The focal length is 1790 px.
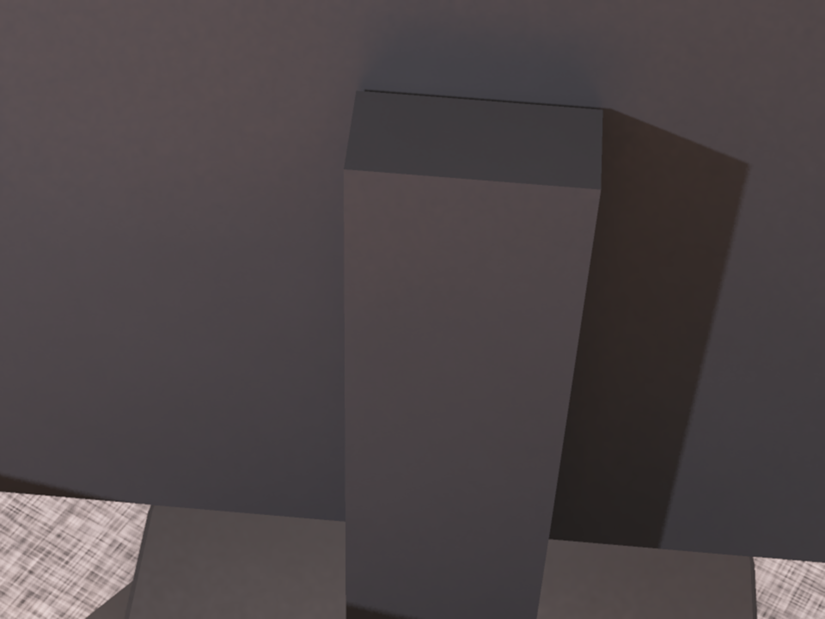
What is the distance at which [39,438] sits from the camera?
0.512 meters

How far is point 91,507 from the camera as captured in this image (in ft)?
2.167

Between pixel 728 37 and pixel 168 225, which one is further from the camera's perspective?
pixel 168 225

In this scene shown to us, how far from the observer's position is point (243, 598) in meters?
0.624

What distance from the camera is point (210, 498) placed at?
527 mm

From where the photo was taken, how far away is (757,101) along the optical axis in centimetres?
39.3

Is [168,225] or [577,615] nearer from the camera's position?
[168,225]

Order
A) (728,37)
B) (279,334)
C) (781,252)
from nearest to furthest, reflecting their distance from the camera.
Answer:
(728,37) → (781,252) → (279,334)

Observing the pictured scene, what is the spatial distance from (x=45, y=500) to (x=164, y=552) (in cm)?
5.7

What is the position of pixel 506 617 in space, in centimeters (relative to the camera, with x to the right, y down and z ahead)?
(2.7, 8.8, 51.3)

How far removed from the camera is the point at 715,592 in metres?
0.631

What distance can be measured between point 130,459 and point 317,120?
0.150 meters

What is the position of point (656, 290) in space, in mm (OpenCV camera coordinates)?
(60, -5, 442)

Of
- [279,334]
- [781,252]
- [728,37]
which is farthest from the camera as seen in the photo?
[279,334]

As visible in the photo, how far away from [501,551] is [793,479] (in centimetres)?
8.4

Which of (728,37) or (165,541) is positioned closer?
(728,37)

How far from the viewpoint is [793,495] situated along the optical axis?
50.1cm

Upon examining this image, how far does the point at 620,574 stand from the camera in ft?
2.082

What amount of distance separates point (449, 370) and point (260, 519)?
23.3cm

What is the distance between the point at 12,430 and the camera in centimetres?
51.0

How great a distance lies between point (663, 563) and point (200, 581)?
0.165 m

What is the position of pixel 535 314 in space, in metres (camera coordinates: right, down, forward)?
(0.028, 0.001, 0.412)

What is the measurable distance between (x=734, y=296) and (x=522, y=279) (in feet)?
0.217
